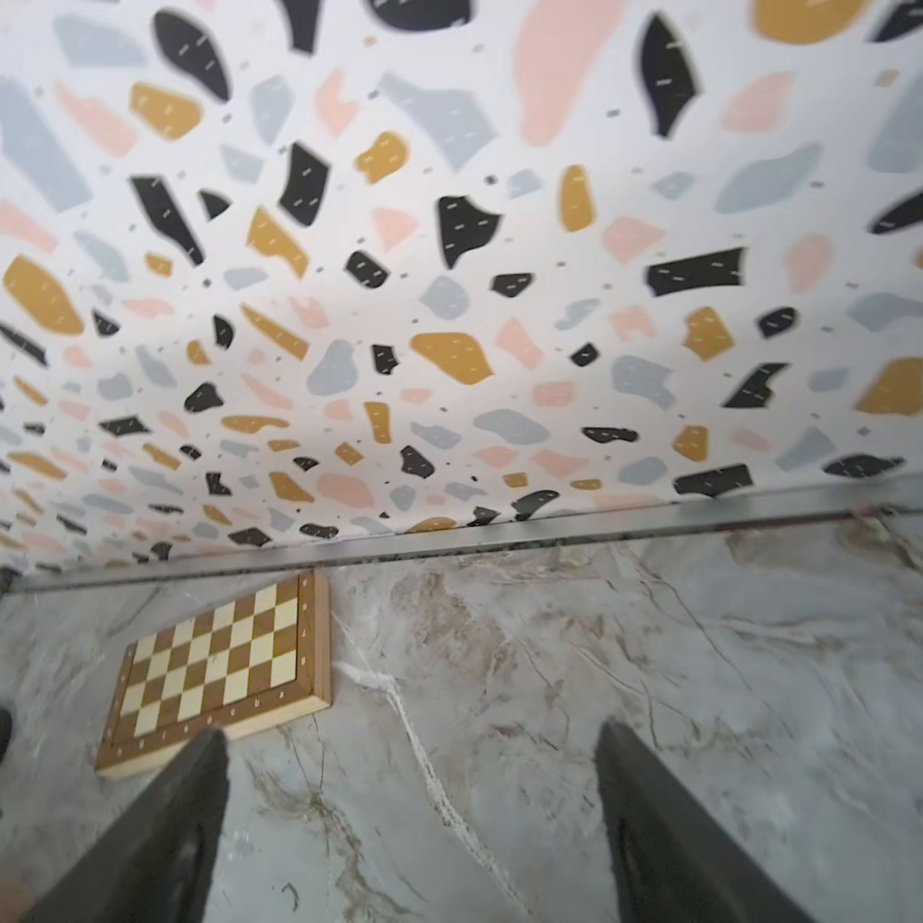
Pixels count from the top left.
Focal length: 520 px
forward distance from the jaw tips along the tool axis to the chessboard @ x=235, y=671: 29.0 cm
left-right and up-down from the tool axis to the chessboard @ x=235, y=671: 17.0 cm left; 29.8 cm down
